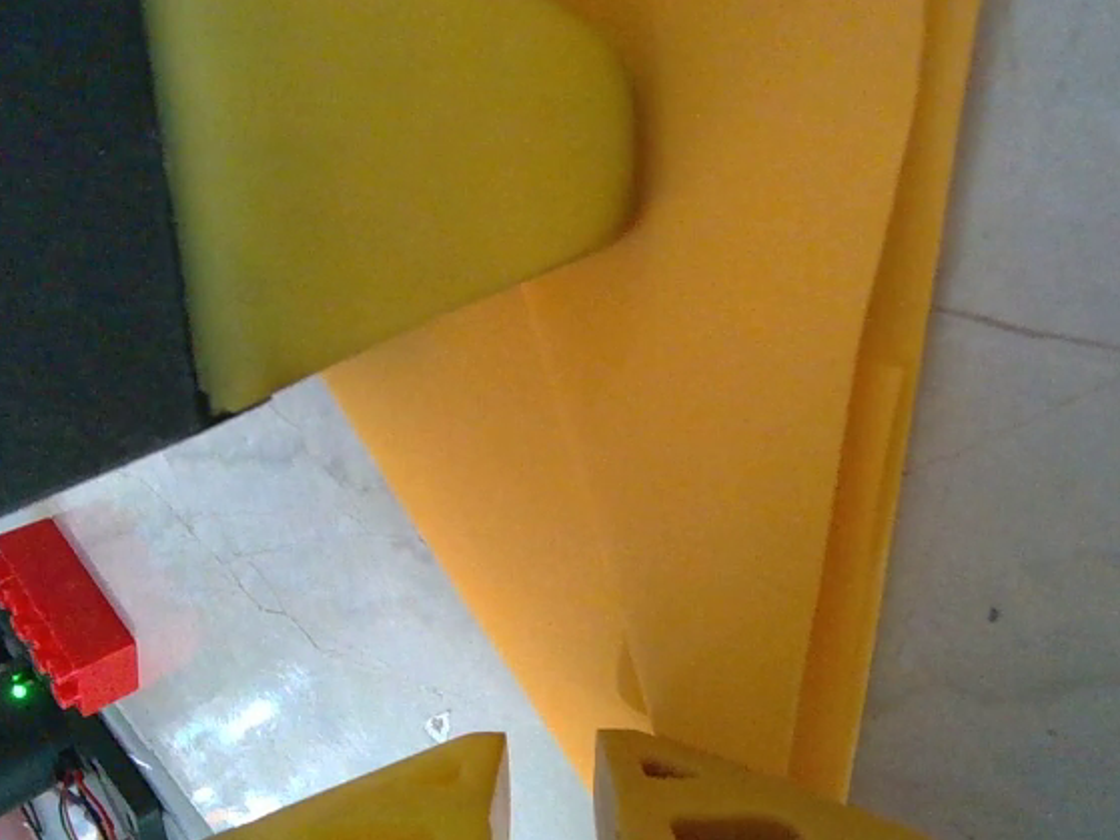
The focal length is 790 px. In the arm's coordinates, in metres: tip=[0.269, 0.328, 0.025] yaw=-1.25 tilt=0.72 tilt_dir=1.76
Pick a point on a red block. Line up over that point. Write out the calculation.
Red block: at (69, 624)
Where the gripper would land: (617, 719)
Gap right in the picture ≈ -0.219 m
Gap up in the picture ≈ -0.070 m (as if seen from straight overhead; perspective puts the point's pixel above the landing spot)
Picture right, in the arm's axes = (cos(yaw), sin(yaw)) = (cos(-1.25), sin(-1.25)) = (0.315, -0.949)
Picture up, in the arm's axes = (-sin(yaw), cos(yaw)) = (0.949, 0.315)
Move = gap right × picture right + gap up × picture up = -0.219 × (0.315, -0.949) + (-0.070) × (0.949, 0.315) = (-0.135, 0.186) m
Target = tip + move = (0.269, 0.328) + (-0.135, 0.186) = (0.134, 0.514) m
Length of the move = √((-0.135)² + 0.186²) = 0.230 m
Already lined up (within 0.02 m)? 0.230 ≥ 0.02, so no
